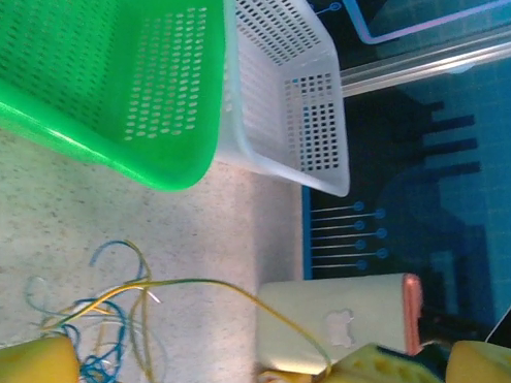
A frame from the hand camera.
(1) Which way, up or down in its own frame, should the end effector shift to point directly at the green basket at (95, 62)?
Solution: Up
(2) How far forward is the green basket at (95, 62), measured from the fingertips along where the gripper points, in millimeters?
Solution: Around 304 millimeters
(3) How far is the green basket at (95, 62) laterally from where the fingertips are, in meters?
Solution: 0.147 meters to the left
